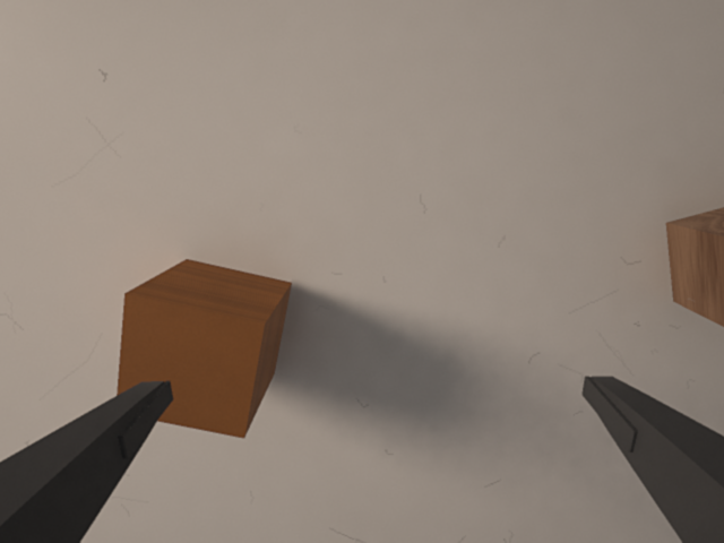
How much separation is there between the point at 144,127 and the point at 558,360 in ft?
0.594

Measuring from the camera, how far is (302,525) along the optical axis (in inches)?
7.75

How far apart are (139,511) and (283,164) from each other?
17.3 cm

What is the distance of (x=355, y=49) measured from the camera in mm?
141

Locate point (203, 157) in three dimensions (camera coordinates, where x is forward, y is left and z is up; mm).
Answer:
(153, 57, 41)

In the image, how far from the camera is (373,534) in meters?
0.197

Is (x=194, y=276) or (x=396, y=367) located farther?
(x=396, y=367)

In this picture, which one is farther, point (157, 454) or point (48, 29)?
point (157, 454)

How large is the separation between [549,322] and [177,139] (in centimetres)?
15.7

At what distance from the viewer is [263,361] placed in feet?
0.452

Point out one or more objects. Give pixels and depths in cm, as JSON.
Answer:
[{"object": "block", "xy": [205, 343], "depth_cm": 12.8}]

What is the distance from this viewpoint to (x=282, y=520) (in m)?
0.197

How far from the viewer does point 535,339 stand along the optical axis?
16.7 centimetres

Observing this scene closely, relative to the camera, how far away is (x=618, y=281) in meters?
0.159

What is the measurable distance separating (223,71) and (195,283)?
0.238ft

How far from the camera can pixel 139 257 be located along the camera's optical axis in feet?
0.538

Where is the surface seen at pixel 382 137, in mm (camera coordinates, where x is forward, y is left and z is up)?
(148, -8, 47)
